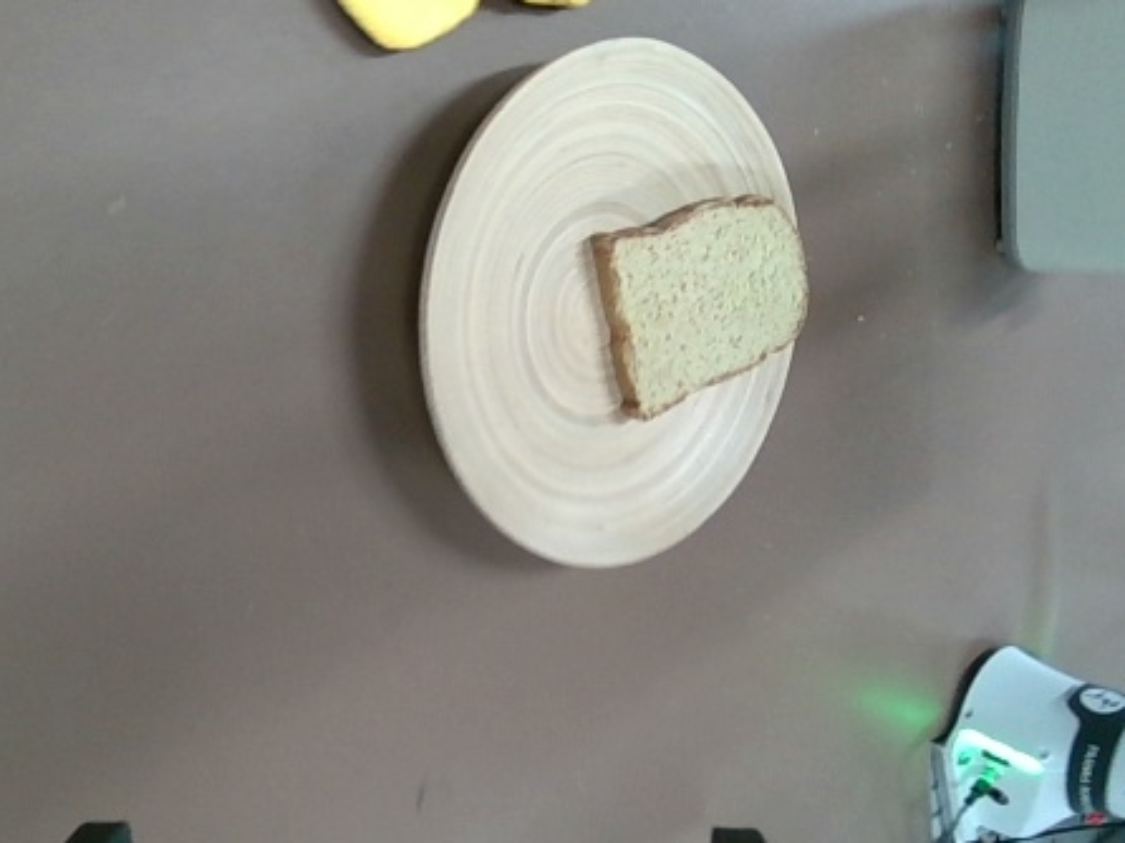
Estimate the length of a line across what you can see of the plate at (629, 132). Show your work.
Real size ≈ 29.6 cm
Edges: (602, 566), (611, 42)
Apparent size = sqrt((611 - 602)^2 + (566 - 42)^2) = 524 px
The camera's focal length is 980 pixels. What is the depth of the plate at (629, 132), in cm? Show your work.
Distance from the camera = focal length * real size / apparent size = 980 * 29.6 / 524 = 55.4 cm
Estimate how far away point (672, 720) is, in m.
0.737
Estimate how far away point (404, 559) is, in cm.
56.0
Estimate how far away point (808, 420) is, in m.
0.767
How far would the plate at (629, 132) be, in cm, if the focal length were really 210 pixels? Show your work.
Distance from the camera = focal length * real size / apparent size = 210 * 29.6 / 524 = 11.9 cm
